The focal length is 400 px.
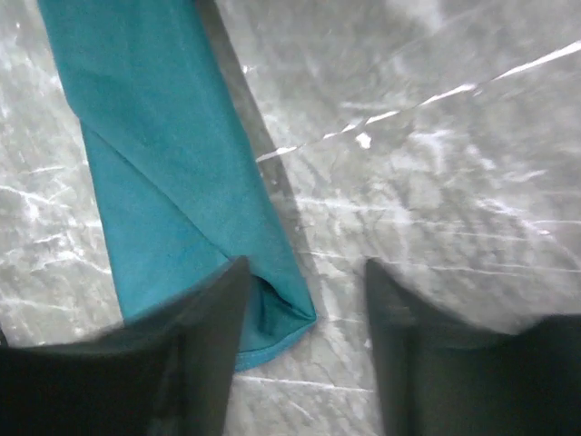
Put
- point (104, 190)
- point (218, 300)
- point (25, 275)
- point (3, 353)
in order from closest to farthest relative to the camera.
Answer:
point (3, 353)
point (218, 300)
point (104, 190)
point (25, 275)

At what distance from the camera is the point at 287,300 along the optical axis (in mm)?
209

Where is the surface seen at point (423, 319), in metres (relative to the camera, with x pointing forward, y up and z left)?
(0.081, -0.021, -0.028)

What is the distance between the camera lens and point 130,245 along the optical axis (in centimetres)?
22.5

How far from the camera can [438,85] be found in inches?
7.92

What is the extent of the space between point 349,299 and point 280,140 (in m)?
0.10

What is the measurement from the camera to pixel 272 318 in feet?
0.70

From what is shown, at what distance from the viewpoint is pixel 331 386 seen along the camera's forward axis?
224mm

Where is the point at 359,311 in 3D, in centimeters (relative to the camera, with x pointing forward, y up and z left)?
(21.8, -5.2, -3.9)

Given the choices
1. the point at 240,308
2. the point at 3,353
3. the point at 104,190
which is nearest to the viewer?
the point at 3,353

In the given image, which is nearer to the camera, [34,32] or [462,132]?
[462,132]

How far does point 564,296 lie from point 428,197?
0.09 m

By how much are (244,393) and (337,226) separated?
0.373 ft

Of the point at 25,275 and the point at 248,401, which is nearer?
the point at 248,401

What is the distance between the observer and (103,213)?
232 millimetres

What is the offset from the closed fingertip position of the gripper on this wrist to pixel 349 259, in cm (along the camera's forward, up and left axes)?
(6.8, -0.5, -2.7)

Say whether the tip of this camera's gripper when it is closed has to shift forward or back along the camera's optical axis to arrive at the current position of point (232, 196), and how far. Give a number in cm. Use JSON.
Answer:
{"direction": "forward", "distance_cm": 5.4}

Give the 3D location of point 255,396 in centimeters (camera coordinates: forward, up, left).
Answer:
(23.4, -10.5, 2.0)

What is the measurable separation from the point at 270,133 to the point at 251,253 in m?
0.07

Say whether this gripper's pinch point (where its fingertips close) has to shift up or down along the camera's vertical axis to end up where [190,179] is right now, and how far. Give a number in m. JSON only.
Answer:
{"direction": "up", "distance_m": 0.038}

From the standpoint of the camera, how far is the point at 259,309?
21.3 cm

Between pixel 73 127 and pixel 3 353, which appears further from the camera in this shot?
pixel 73 127

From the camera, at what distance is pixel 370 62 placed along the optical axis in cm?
20.7

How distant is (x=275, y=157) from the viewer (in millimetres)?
221

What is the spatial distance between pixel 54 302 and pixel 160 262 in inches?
3.52

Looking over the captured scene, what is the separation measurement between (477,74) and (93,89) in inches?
8.13

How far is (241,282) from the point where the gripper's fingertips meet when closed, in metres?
0.03
